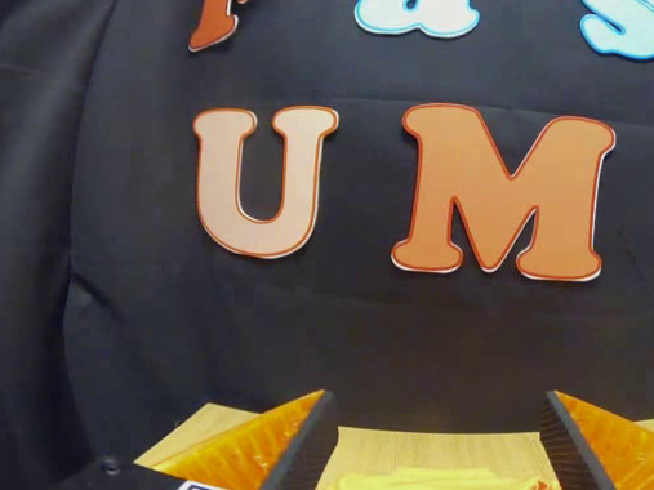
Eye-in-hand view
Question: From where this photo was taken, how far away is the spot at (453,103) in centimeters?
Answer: 65.1

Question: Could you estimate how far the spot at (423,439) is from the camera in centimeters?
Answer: 73.7

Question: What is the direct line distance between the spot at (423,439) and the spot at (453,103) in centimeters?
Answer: 73.5

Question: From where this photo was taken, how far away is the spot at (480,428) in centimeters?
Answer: 73.6

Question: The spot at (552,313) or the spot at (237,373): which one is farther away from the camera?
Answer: spot at (237,373)

